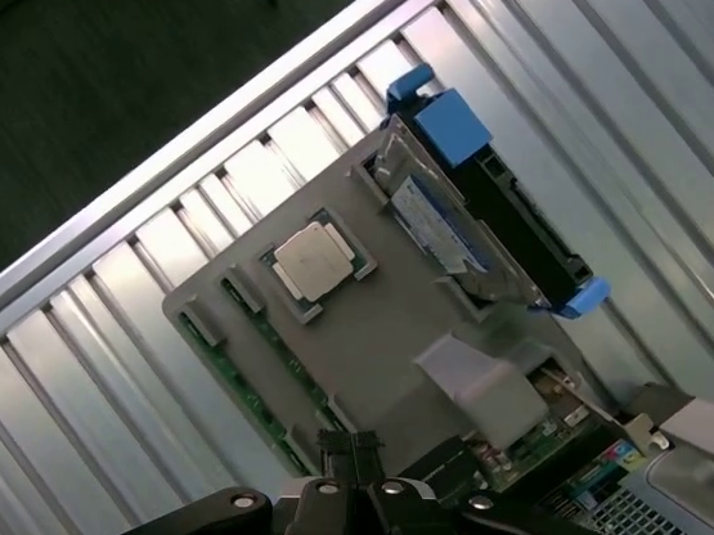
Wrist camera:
The true width of the square silver processor located at [314, 261] is 0.050 m.
Measured in 3D, the distance from the square silver processor located at [314, 261] to the blue-ended caddy located at [493, 188] is 0.157 m.
Of the blue-ended caddy located at [493, 188] and the ram located at [252, 389], nearest the camera position is the blue-ended caddy.
